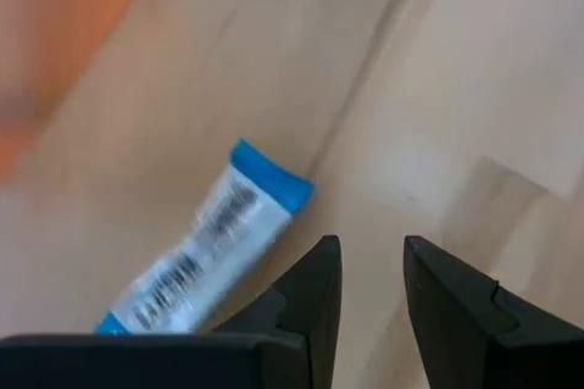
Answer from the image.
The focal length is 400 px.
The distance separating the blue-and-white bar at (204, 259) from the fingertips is 68 mm.
